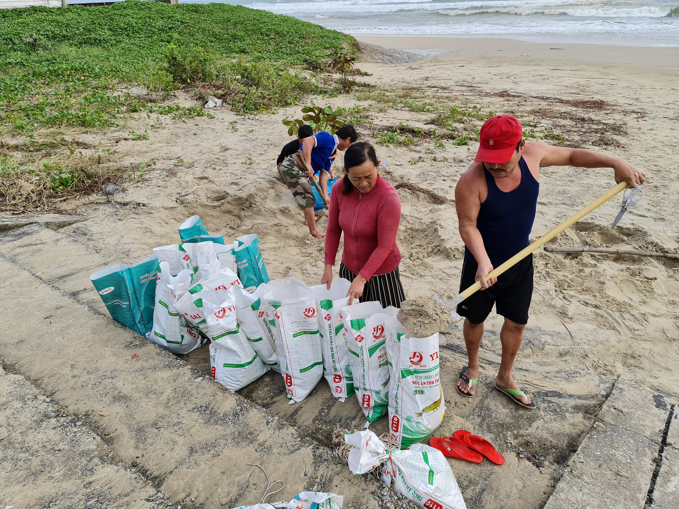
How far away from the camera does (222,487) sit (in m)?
1.65

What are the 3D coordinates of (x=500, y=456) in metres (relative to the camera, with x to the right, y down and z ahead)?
(0.72, 0.90, 1.78)

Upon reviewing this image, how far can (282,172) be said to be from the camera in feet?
15.5

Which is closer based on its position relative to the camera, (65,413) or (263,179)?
(65,413)

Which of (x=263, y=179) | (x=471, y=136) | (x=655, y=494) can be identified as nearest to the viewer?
(x=655, y=494)

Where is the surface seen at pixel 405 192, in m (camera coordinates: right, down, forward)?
(0.85, -0.81, 5.19)

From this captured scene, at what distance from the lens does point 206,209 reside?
502cm

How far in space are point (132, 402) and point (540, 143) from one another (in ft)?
7.86

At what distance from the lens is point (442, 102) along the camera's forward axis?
29.9 ft

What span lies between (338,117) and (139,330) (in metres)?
6.22

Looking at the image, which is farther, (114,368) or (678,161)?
(678,161)

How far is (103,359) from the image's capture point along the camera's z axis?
7.64 ft

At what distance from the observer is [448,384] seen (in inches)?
91.0

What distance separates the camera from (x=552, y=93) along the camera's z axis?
9.49m

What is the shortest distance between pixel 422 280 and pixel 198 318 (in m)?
2.20

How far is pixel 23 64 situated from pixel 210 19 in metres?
11.1

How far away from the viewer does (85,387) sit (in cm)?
214

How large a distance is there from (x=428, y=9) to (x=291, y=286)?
1465 inches

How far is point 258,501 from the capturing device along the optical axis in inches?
63.2

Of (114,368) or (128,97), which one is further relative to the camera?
(128,97)

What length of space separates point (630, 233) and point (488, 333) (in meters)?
2.29

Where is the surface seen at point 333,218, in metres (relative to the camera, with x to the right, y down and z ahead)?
(-0.03, -0.23, 2.50)

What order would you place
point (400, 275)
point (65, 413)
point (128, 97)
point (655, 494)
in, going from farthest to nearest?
point (128, 97), point (400, 275), point (65, 413), point (655, 494)
